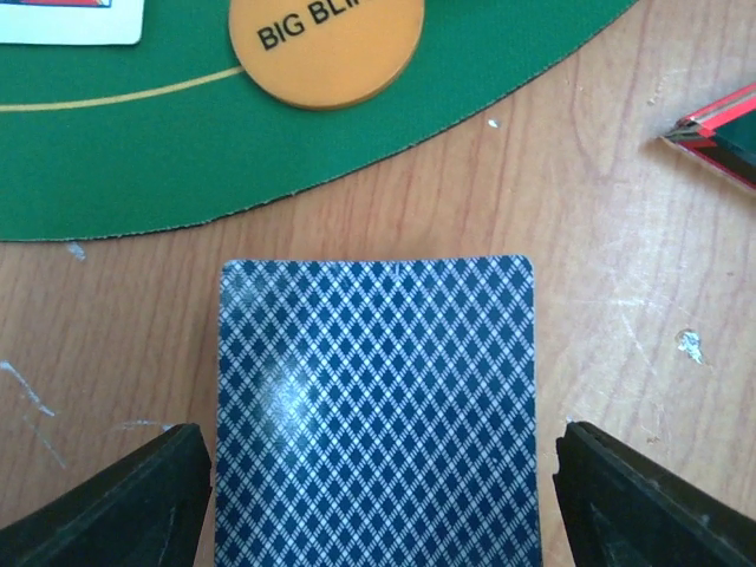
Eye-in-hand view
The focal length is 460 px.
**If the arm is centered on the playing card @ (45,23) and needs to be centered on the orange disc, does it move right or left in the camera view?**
Right.

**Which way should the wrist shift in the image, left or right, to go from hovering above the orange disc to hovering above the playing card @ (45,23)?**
Left.

